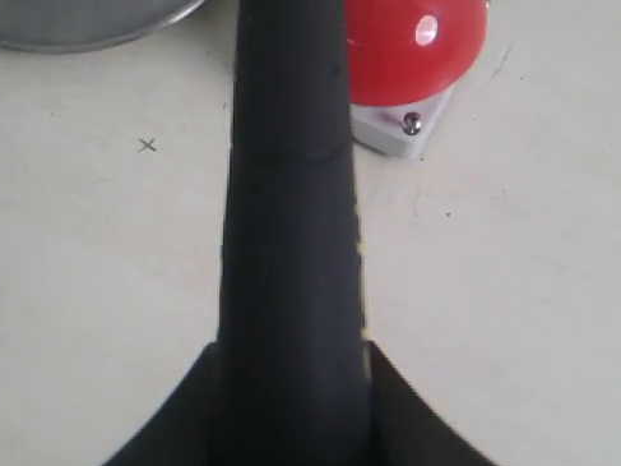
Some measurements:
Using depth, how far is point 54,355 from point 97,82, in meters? 0.136 meters.
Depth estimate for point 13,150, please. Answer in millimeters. 304 millimeters.
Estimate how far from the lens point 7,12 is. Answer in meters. 0.320 meters.
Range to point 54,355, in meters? 0.278 meters.
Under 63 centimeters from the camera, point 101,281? Yes.
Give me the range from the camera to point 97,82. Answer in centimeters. 31.4 centimeters.
